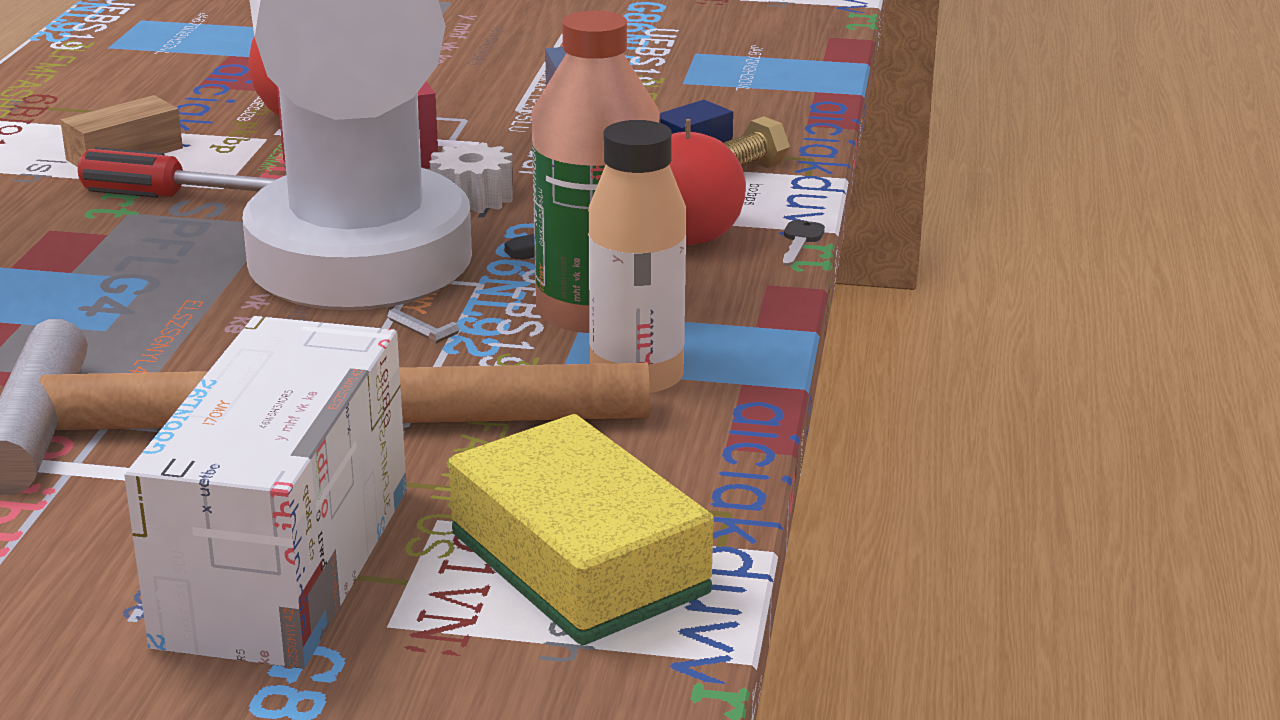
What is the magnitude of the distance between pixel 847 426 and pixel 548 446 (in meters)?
1.669

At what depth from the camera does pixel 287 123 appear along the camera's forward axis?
38.48 inches

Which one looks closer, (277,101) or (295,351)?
(295,351)

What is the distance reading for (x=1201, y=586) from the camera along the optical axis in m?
2.141

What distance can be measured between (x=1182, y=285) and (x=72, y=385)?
217.6 centimetres

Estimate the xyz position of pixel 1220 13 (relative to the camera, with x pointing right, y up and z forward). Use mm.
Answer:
(1122, 670, 3845)

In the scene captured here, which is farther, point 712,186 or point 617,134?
point 712,186

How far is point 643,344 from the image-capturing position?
0.900 m

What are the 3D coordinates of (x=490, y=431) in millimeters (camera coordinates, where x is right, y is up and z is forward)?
(-66, -32, 881)

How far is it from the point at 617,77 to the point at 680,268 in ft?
0.320

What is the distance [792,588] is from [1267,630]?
0.495 metres

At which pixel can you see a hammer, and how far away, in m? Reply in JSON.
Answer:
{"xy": [154, 397], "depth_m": 0.866}

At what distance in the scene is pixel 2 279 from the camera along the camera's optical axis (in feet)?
3.327

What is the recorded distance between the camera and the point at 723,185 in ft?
3.357

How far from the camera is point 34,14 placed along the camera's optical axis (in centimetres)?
381.2

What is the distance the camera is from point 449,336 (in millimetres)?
959

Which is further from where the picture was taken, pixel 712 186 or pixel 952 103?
pixel 952 103

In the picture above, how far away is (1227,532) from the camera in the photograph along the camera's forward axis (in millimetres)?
2235

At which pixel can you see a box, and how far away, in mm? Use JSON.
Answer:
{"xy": [269, 491], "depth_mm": 693}
